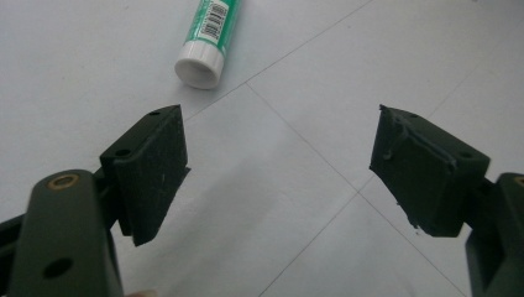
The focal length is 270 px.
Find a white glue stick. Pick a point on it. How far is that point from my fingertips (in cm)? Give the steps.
Where the fingertips would meet: at (273, 137), depth ≈ 10.8 cm
White glue stick: at (199, 64), depth ≈ 14.2 cm
Ahead = object depth − fingertip depth = 14.2 − 10.8 = 3.4 cm
Right of the fingertips ≈ -3.8 cm
Down from the fingertips ≈ -4.0 cm
Distance = √(ahead² + right² + down²) = √(3.4² + (-3.8)² + (-4.0)²) = 6.5 cm
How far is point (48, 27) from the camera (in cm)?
17.0
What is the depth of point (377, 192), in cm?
14.3
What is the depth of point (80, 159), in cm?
13.5
